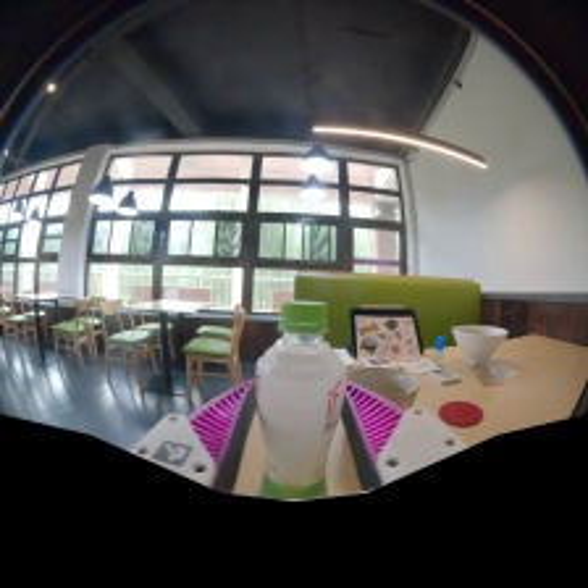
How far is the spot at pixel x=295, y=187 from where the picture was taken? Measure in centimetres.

320.9cm

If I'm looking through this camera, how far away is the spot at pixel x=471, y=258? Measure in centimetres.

162.5cm

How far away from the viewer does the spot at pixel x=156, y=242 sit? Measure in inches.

113.2in

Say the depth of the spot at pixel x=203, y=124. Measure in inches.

99.2in

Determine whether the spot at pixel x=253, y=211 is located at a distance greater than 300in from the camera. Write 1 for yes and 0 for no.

0

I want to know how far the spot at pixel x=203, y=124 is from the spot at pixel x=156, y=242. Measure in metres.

1.933m

